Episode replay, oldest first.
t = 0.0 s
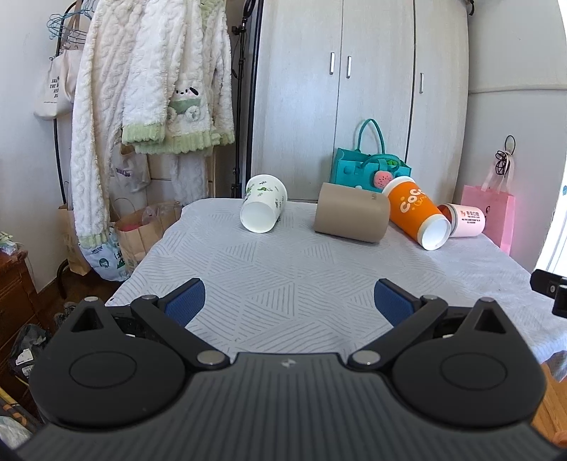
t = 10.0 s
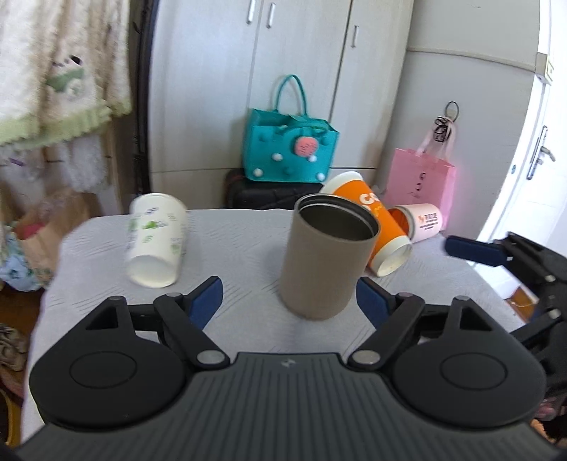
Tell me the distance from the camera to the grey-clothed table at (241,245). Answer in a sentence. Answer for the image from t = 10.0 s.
Relative to the camera, the grey-clothed table at (241,245) sits at a depth of 0.329 meters.
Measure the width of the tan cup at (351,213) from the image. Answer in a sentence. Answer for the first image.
Measured across, the tan cup at (351,213) comes to 0.106 meters.
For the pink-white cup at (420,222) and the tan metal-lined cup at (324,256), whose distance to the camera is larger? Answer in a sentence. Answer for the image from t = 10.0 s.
Comparing the tan metal-lined cup at (324,256) and the pink-white cup at (420,222), the more distant object is the pink-white cup.
